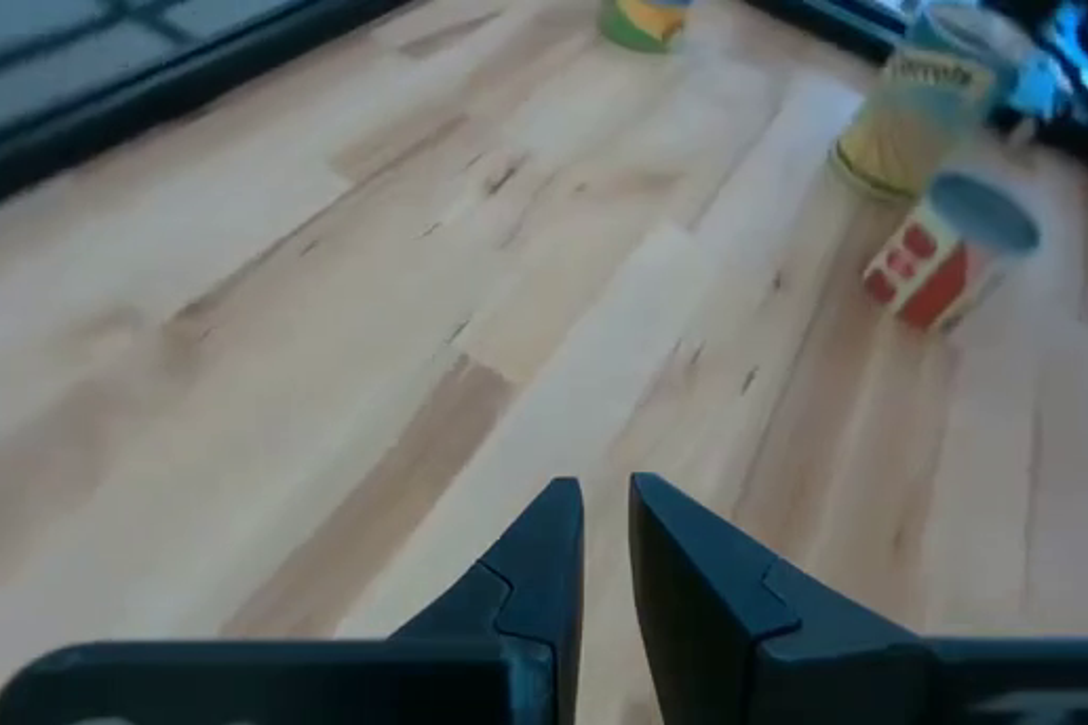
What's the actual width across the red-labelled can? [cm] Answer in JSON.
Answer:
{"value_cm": 5.5}
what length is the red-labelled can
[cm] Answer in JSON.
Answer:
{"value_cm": 8.2}
